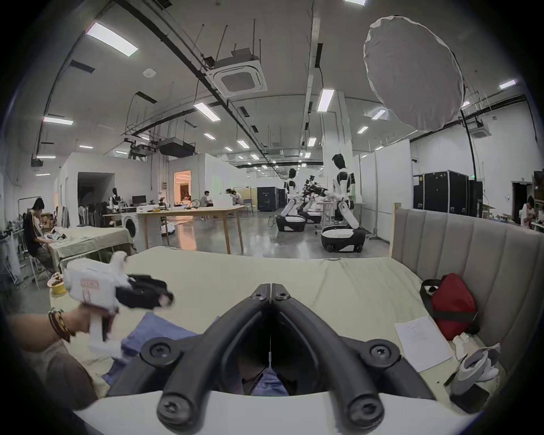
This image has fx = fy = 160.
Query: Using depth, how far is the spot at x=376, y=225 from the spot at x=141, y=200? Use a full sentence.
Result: The segment joining the spot at x=376, y=225 and the spot at x=141, y=200 has a length of 869.9 centimeters.
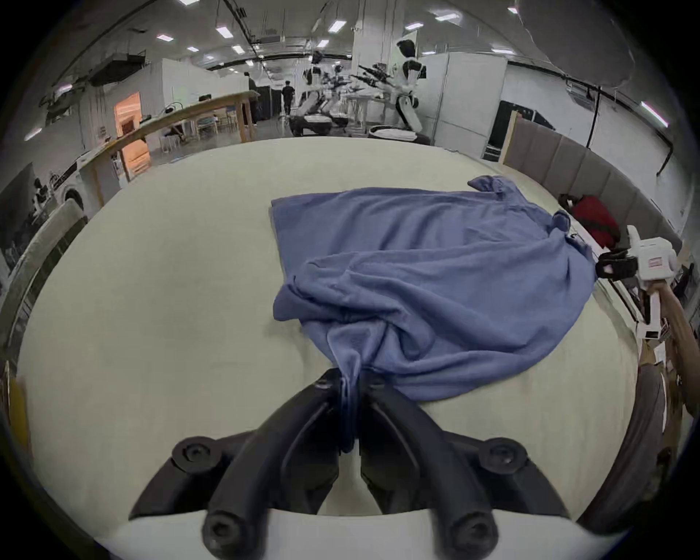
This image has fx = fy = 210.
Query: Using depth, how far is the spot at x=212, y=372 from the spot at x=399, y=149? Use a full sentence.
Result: The segment joining the spot at x=212, y=372 and the spot at x=399, y=149 has a length of 79.4 centimeters.
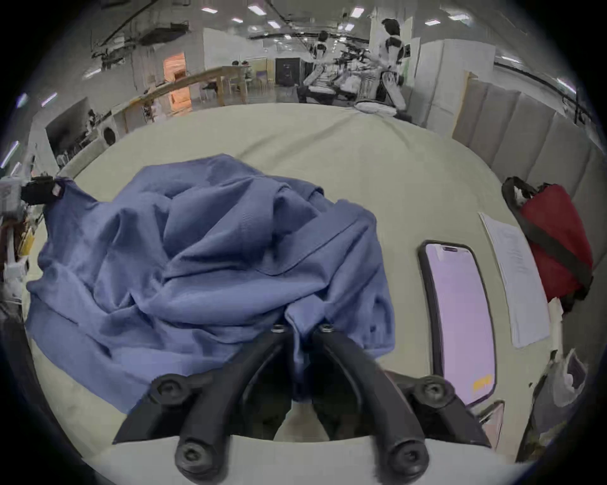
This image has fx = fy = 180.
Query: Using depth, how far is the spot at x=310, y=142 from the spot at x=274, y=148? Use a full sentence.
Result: The segment joining the spot at x=310, y=142 and the spot at x=274, y=148 has a length of 6.7 centimeters.
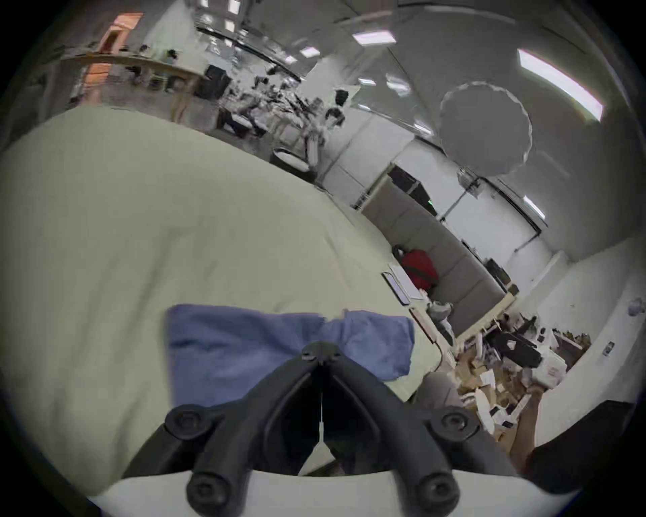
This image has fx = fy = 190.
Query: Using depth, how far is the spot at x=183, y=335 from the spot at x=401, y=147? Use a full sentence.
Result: The segment joining the spot at x=183, y=335 and the spot at x=401, y=147 has a length of 323.6 centimeters.
